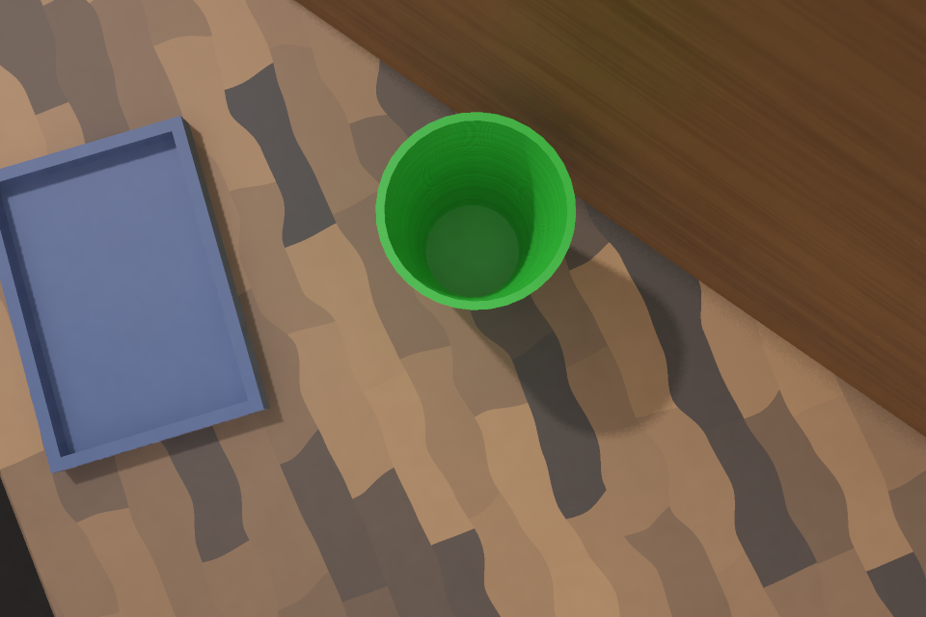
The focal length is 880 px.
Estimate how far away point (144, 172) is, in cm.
40.7
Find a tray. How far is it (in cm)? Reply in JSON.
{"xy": [122, 296], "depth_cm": 40.2}
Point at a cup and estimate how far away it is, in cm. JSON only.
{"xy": [476, 210], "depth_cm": 40.4}
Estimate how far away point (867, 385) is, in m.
0.385
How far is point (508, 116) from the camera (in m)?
0.365
